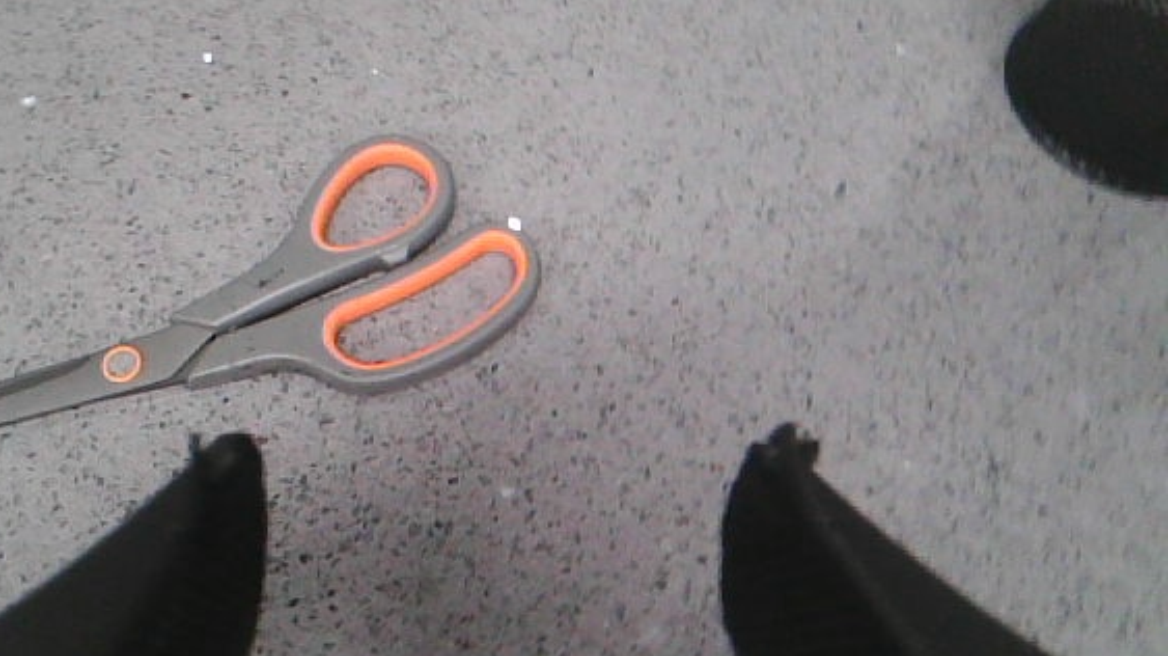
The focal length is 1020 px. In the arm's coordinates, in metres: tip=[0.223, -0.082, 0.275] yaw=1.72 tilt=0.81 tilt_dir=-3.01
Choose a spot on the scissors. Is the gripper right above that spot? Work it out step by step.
Scissors: pixel (276, 318)
Spot straight below the gripper: (466, 626)
Gap right in the picture: about -0.058 m
Gap up in the picture: about 0.080 m
Picture right, in the arm's axes = (cos(yaw), sin(yaw)) = (cos(1.72), sin(1.72)) = (-0.149, 0.989)
Picture up, in the arm's axes = (-sin(yaw), cos(yaw)) = (-0.989, -0.149)
Move = gap right * picture right + gap up * picture up = -0.058 * (-0.149, 0.989) + 0.080 * (-0.989, -0.149) = (-0.070, -0.069) m
Goal = tip + move = (0.223, -0.082) + (-0.070, -0.069) = (0.153, -0.151) m
Distance to move = sqrt((-0.070)^2 + (-0.069)^2) = 0.098 m
Lined up (within 0.02 m)? 0.098 >= 0.02, so no
